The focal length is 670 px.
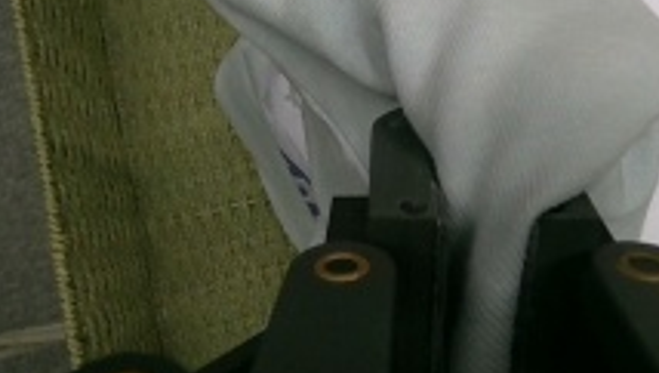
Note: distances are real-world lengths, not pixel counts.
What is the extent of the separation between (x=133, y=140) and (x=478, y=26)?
398 millimetres

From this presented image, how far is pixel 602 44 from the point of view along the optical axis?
0.288 ft

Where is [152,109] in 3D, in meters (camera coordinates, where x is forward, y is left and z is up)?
(0.457, 0.118, 0.053)

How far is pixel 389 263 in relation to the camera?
0.075 metres

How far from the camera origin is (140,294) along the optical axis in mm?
433

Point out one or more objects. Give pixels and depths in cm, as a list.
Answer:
- cloth [454,44]: 9.0 cm

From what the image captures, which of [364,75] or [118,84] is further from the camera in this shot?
[118,84]

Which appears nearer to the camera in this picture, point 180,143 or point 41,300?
point 180,143

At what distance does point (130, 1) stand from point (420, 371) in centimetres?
42.7

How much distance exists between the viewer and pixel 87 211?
1.249 feet

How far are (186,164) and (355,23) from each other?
0.365 meters

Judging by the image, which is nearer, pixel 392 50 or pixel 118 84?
pixel 392 50

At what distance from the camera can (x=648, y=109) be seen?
0.087 metres

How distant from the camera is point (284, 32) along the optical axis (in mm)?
117

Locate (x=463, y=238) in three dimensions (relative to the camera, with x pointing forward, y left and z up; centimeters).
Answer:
(9.1, -1.8, -0.7)

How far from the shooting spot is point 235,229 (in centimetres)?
45.1

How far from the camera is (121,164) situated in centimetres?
44.4

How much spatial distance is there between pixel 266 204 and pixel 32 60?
16.7 centimetres
